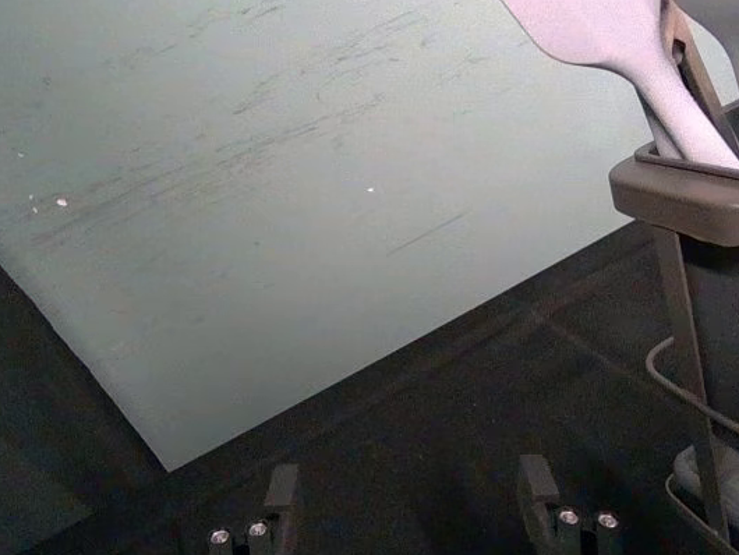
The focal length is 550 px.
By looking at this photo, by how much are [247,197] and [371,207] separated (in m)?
0.16

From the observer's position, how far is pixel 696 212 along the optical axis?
7.32 inches

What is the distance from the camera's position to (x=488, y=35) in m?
0.69

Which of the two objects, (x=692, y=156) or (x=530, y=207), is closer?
(x=692, y=156)

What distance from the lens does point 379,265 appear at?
748 millimetres

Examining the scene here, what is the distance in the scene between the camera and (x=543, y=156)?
2.515 feet

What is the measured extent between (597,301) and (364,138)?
15.11 inches

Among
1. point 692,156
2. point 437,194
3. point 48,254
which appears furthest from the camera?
point 437,194

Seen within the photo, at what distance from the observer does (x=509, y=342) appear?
0.40 meters

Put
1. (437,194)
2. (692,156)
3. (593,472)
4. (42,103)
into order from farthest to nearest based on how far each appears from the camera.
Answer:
(437,194), (42,103), (593,472), (692,156)

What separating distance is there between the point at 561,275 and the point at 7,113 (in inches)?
22.13

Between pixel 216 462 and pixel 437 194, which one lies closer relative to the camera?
pixel 216 462

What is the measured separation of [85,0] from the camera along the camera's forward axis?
549 mm

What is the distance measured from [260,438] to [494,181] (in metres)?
0.50

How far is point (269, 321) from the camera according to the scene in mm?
727

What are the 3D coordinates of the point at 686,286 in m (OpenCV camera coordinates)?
(0.130, 0.004, 0.219)

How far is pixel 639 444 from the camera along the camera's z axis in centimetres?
30.6

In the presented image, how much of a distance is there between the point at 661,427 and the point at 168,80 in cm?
56.6

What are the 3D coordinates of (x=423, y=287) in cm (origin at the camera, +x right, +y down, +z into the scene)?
(7.6, 1.4, 78.0)

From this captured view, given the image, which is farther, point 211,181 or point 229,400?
point 229,400

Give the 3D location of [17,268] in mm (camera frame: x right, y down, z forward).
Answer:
(-389, -10, 615)

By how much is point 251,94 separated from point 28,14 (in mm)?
224

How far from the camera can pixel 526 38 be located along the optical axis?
2.304 ft
